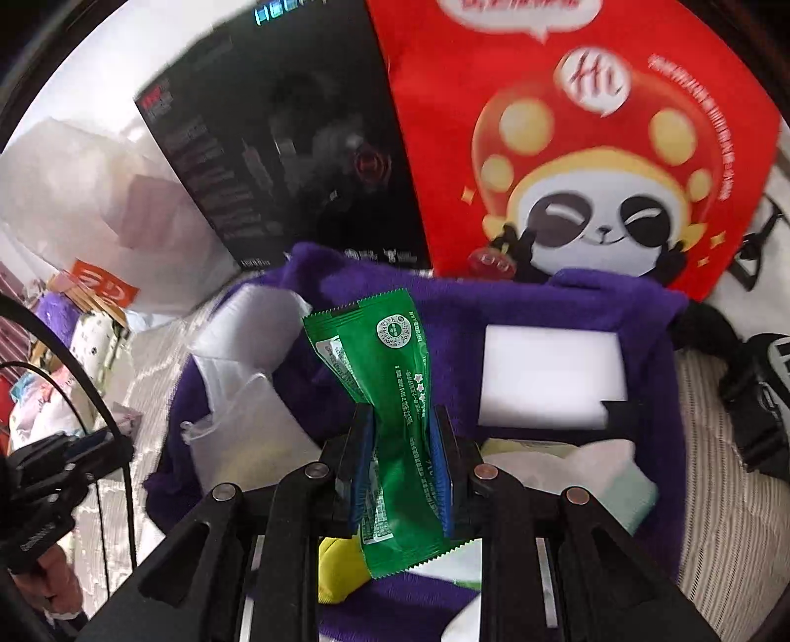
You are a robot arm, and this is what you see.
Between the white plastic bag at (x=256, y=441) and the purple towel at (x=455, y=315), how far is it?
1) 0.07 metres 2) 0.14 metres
2
